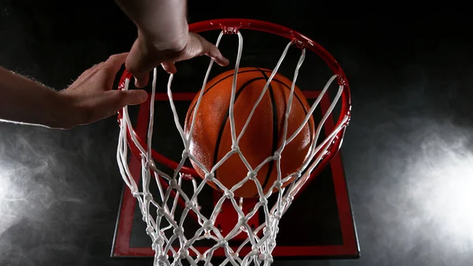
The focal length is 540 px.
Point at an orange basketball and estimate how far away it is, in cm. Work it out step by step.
Location: (255, 130)
Edges: (189, 149), (309, 108)
Size in pixels = √((309 - 189)² + (149 - 108)²) = 127 px
True size ≈ 23.6 cm
Depth = focal length × true size / size in pixels = 540 × 23.6 / 127 = 100.3 cm
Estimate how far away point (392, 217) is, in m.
1.427
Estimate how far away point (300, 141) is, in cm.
103.1
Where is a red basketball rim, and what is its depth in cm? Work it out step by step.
Location: (273, 30)
Edges: (120, 110), (340, 68)
Size in pixels = √((340 - 120)² + (110 - 68)²) = 224 px
True size ≈ 44.8 cm
Depth = focal length × true size / size in pixels = 540 × 44.8 / 224 = 108.0 cm
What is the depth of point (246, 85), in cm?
102.2
